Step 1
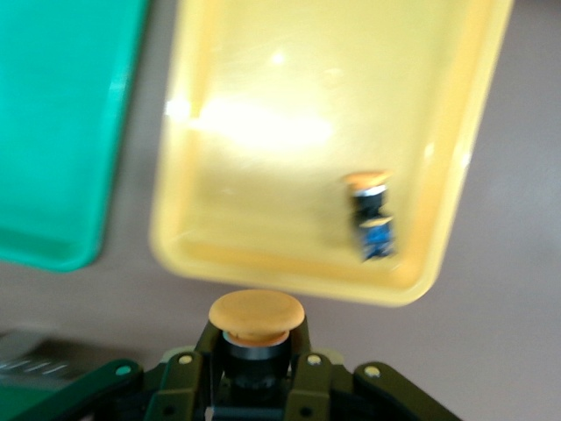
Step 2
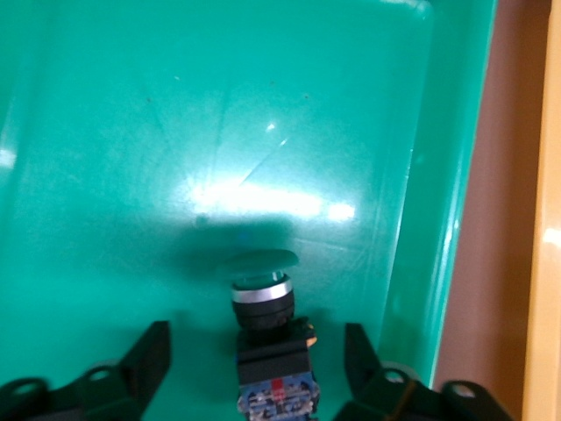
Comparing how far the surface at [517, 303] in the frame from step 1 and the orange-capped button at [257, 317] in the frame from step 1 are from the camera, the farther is the surface at [517, 303] in the frame from step 1.
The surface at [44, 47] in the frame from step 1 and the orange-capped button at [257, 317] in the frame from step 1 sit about thirty-one centimetres from each other.
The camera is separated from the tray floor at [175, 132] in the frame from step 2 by eighteen centimetres.
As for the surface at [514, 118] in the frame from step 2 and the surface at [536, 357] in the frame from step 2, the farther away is the surface at [514, 118] in the frame from step 2.
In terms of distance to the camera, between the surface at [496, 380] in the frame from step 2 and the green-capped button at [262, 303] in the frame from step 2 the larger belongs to the surface at [496, 380] in the frame from step 2.
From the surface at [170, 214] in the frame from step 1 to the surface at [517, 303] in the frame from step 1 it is thirty-seven centimetres.
